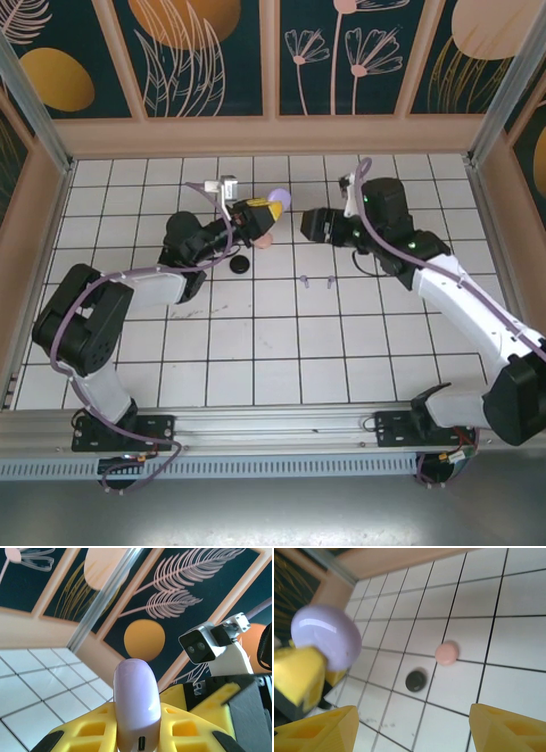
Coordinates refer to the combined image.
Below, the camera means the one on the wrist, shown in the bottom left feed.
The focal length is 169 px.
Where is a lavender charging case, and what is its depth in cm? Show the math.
Location: (137, 701)
Edge pixels: (115, 707), (159, 704)
Size in pixels = sqrt((159 - 115)^2 + (707 - 704)^2) = 44 px
True size: about 1.9 cm
Depth = focal length * true size / size in pixels = 169 * 1.9 / 44 = 7.3 cm
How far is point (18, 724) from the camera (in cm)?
32.2
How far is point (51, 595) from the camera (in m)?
0.528
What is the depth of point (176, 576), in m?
0.665
